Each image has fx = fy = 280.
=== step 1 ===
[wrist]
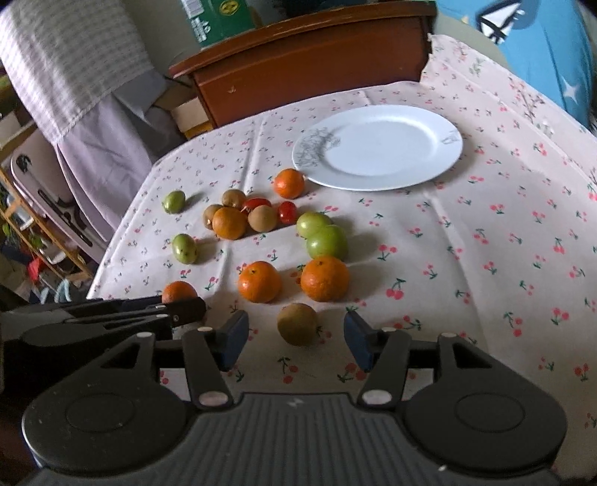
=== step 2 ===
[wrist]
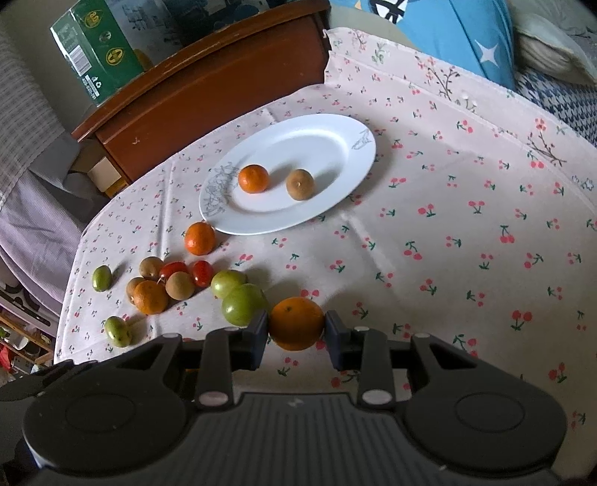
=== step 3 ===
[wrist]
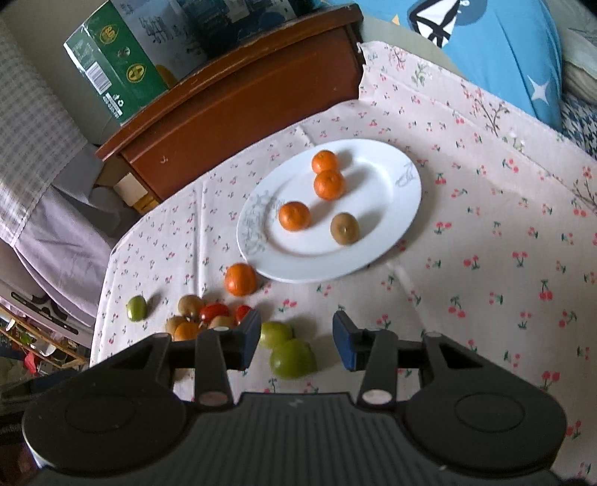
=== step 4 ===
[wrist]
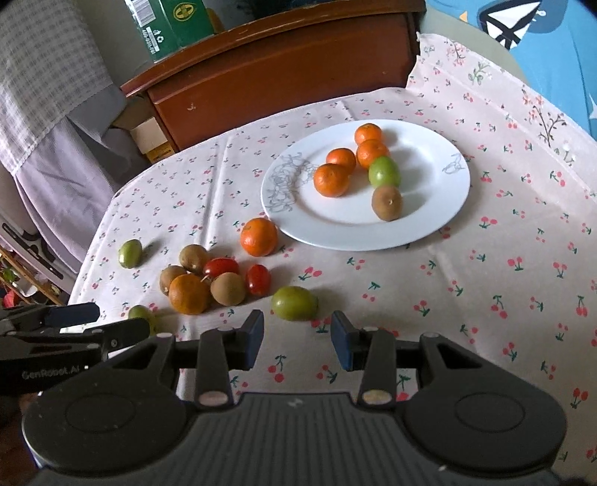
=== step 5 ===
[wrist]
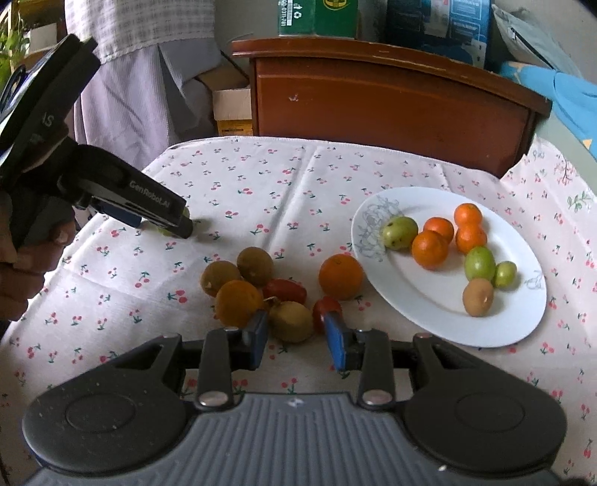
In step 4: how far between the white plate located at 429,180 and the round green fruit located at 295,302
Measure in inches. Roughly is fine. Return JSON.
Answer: {"answer_in": 7}
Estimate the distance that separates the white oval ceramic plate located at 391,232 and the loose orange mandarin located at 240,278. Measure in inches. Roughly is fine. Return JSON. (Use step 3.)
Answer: {"answer_in": 6}
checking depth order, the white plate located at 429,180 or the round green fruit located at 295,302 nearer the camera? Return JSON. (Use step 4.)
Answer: {"answer": "round green fruit"}
